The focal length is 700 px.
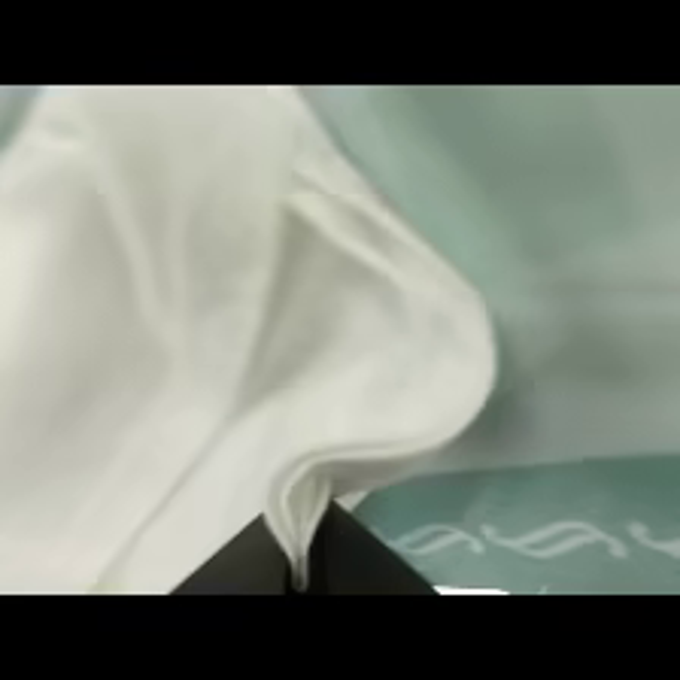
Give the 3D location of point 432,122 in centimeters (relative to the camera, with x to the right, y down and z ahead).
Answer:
(3.0, -5.6, 15.2)

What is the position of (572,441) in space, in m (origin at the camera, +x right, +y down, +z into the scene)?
(0.064, 0.015, 0.160)

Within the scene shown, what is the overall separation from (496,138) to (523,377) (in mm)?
54

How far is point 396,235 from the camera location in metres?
0.17

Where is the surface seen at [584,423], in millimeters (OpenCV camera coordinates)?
(65, 10, 157)

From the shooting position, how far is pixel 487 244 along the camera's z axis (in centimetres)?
15.6

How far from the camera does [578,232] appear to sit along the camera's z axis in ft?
0.46

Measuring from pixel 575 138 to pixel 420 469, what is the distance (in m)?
0.09

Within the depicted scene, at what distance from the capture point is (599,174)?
13.5cm

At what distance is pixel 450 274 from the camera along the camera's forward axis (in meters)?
0.16

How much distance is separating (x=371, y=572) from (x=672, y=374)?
0.07m

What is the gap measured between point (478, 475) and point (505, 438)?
13 millimetres

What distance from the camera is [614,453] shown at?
0.15 metres

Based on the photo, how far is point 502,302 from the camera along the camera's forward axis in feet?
0.52

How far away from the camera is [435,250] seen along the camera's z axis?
6.43 inches

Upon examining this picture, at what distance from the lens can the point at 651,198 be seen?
13.1 cm

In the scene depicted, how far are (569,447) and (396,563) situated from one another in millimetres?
50
